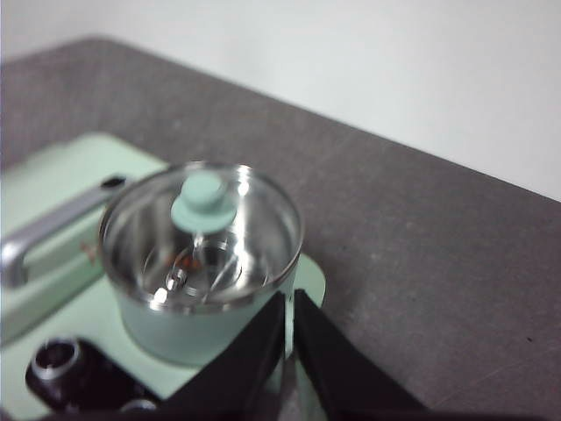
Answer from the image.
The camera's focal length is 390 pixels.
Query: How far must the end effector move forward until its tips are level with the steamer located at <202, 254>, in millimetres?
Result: Looks like 209 millimetres.
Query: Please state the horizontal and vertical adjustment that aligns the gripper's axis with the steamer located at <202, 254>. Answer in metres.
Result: It's 0.076 metres to the left and 0.093 metres down in the gripper's frame.
